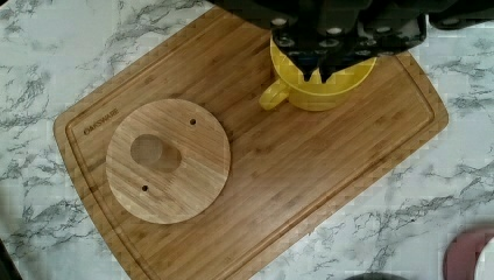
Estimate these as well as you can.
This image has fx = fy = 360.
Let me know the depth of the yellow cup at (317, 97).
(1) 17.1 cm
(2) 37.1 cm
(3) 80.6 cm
2

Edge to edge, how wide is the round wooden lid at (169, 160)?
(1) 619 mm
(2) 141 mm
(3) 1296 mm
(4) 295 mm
2

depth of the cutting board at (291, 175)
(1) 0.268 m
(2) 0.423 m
2

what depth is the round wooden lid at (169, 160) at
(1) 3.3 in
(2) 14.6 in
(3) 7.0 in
2

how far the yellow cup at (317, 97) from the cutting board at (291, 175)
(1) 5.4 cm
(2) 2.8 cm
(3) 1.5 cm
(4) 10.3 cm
4

